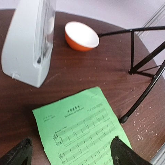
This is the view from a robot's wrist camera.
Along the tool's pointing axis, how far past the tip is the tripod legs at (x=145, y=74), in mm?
Something like 229 millimeters.
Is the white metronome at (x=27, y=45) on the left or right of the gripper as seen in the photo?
Hmm, left.
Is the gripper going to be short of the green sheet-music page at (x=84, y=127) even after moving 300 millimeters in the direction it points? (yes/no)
No.
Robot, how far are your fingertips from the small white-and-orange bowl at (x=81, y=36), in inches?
14.3 inches away.
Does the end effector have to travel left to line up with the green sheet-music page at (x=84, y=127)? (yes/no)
No.
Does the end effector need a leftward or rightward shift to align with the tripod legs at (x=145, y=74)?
Should be right.
